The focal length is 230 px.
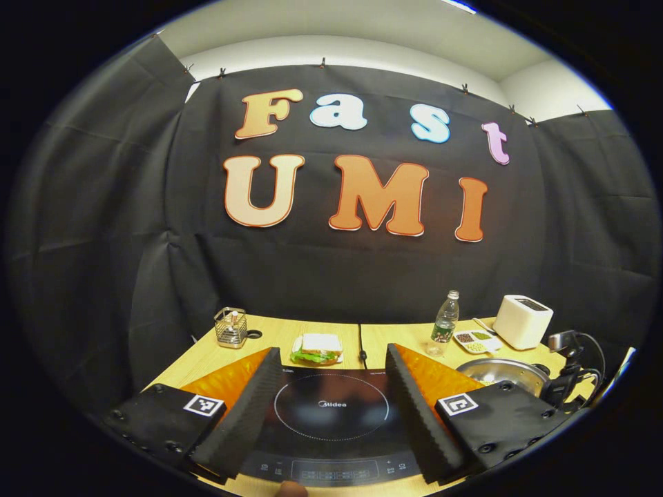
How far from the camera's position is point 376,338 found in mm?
608

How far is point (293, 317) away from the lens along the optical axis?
767mm

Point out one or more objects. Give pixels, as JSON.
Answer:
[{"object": "glossy cooktop", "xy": [331, 421]}]

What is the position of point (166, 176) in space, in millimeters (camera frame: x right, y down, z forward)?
(-693, -346, 685)

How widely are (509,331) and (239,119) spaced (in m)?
1.33

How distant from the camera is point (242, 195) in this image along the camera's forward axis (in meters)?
0.70

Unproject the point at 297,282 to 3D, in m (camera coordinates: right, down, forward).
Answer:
(-0.118, 0.134, 0.745)

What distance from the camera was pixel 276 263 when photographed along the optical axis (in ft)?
2.40

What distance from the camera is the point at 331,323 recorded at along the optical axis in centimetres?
69.6

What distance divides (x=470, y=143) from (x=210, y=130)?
1.08 meters

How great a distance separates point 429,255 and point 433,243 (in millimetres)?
53

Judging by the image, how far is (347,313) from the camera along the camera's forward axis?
2.510ft

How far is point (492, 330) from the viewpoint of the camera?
62.3 cm

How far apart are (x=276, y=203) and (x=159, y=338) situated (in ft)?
2.46

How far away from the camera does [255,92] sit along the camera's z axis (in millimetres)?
656
